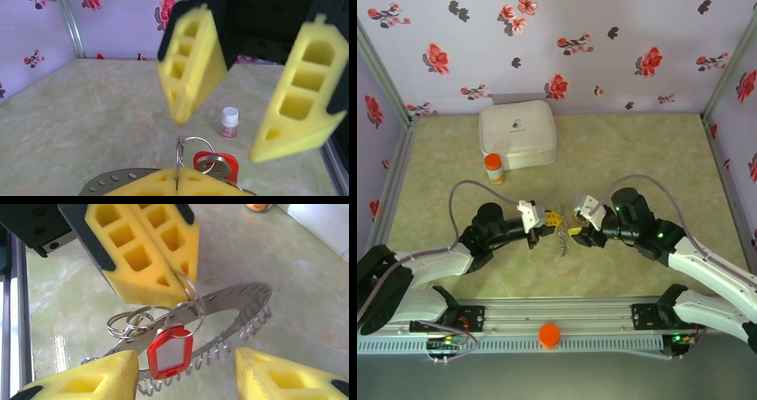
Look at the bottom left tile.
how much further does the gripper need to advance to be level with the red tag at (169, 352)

That'd be 0.5 in.

